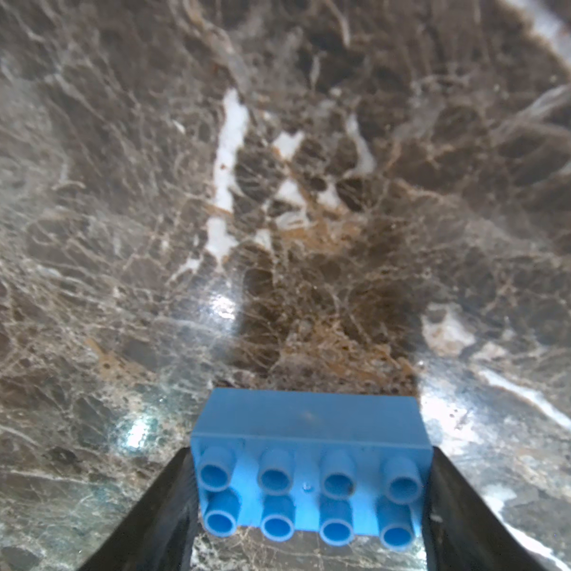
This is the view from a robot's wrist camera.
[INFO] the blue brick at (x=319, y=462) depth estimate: 0.082 metres
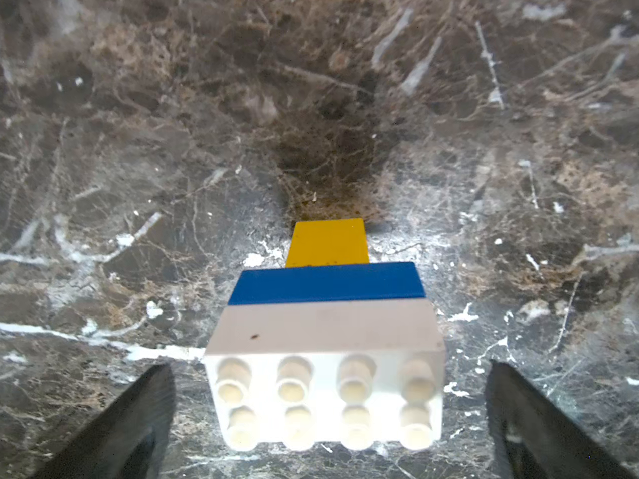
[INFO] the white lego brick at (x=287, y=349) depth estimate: 0.089 metres
